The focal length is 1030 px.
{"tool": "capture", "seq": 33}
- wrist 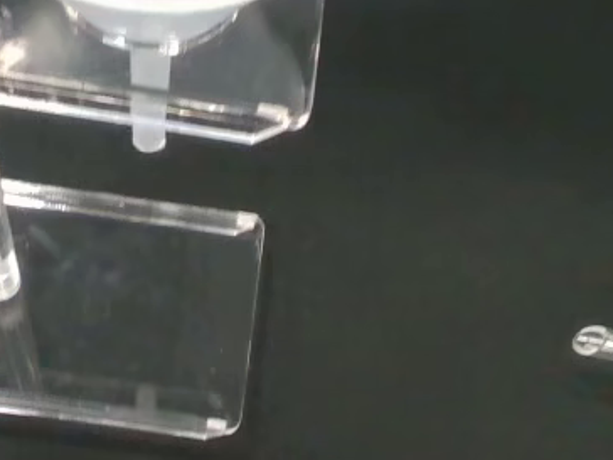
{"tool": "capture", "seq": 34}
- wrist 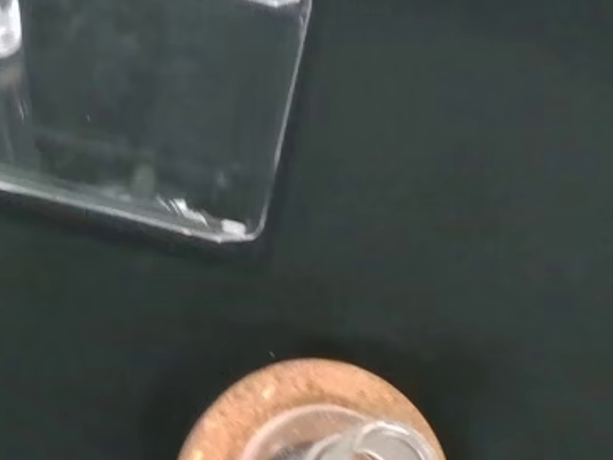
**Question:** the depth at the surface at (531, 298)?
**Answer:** About 34.7 cm.

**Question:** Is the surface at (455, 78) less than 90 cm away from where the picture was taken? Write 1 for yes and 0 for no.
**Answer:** 1

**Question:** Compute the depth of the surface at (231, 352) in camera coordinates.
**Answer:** About 32.0 cm.

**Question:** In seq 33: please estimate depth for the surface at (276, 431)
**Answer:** About 37.6 cm.

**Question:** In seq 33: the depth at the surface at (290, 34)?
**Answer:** About 24.7 cm.

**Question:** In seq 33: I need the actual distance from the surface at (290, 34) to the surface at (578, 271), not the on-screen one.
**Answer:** About 22.7 cm.

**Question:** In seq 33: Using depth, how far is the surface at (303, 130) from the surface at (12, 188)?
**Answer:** About 12.8 cm.

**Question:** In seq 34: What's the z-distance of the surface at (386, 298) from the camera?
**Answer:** About 33.6 cm.

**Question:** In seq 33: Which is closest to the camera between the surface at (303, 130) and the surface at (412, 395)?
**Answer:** The surface at (412, 395).

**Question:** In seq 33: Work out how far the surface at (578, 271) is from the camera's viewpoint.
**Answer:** About 43.2 cm.

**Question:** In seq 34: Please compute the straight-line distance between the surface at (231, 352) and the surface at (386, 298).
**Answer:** About 5.4 cm.

